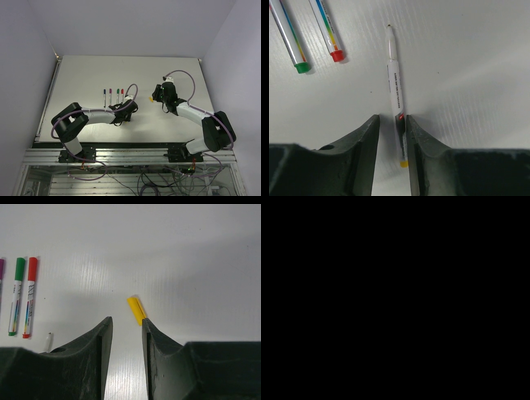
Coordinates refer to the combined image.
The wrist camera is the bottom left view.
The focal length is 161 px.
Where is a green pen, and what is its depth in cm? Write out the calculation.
Pixel: (16, 297)
Edges: (11, 335), (21, 257)
Size in the image = √((21 − 11)² + (335 − 257)²) = 79 px
Actual size ≈ 14.2 cm
Depth = focal length × actual size ÷ size in the image = 161 × 14.2 ÷ 79 = 28.9 cm
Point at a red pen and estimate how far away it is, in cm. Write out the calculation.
Pixel: (29, 299)
Edges: (26, 338), (33, 257)
Size in the image = √((33 − 26)² + (338 − 257)²) = 81 px
Actual size ≈ 14.2 cm
Depth = focal length × actual size ÷ size in the image = 161 × 14.2 ÷ 81 = 28.2 cm
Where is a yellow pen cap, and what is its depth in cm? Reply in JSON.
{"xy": [136, 310], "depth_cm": 22.0}
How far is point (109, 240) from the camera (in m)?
0.250
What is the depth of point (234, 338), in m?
0.192
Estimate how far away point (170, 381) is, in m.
0.059
